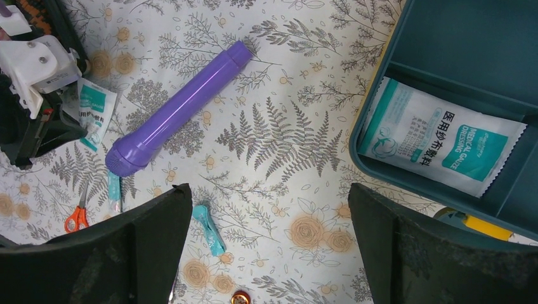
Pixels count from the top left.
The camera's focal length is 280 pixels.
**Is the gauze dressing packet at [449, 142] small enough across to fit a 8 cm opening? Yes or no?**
yes

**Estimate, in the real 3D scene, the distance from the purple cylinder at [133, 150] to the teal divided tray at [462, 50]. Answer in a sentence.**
The distance separating the purple cylinder at [133, 150] and the teal divided tray at [462, 50] is roughly 34.7 cm.

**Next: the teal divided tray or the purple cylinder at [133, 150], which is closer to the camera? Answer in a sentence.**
When the teal divided tray and the purple cylinder at [133, 150] are compared by distance to the camera, the closer is the teal divided tray.

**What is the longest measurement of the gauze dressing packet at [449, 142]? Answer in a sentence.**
Taking its longest dimension, the gauze dressing packet at [449, 142] measures about 10.0 cm.

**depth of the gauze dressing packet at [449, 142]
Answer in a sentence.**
In this image, the depth of the gauze dressing packet at [449, 142] is roughly 19.2 cm.

